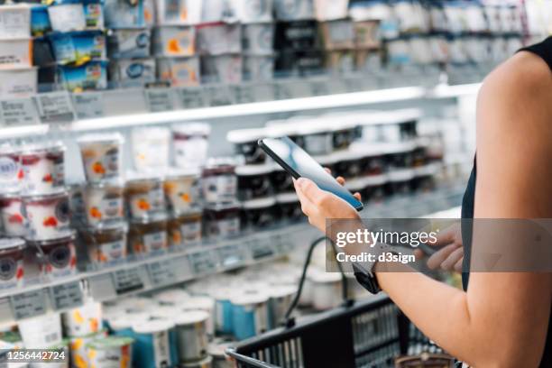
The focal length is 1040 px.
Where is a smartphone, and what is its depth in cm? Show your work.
Pixel: (305, 167)
Edge pixels: (262, 139), (362, 207)
Size in pixels = sqrt((362 - 262)^2 + (207 - 139)^2) = 121 px
Actual size ≈ 17.2 cm
Distance from the camera = focal length * actual size / size in pixels = 1040 * 17.2 / 121 = 147.8 cm
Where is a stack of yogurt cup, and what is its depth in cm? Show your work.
Pixel: (102, 199)
Edge pixels: (100, 134), (105, 264)
Size in pixels = sqrt((105 - 100)^2 + (264 - 134)^2) = 130 px
Actual size ≈ 24.1 cm
Distance from the camera = focal length * actual size / size in pixels = 1040 * 24.1 / 130 = 192.8 cm
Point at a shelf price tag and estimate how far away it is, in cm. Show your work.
Pixel: (55, 107)
Edge pixels: (34, 100), (74, 113)
Size in pixels = sqrt((74 - 34)^2 + (113 - 100)^2) = 42 px
Actual size ≈ 7.0 cm
Distance from the camera = focal length * actual size / size in pixels = 1040 * 7.0 / 42 = 173.3 cm
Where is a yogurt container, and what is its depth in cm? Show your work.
Pixel: (78, 46)
Edge pixels: (52, 48), (105, 45)
Size in pixels = sqrt((105 - 52)^2 + (48 - 45)^2) = 53 px
Actual size ≈ 9.3 cm
Distance from the camera = focal length * actual size / size in pixels = 1040 * 9.3 / 53 = 182.5 cm
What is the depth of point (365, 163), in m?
2.43
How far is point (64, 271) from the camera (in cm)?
181.7
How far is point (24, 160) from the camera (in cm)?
182.8
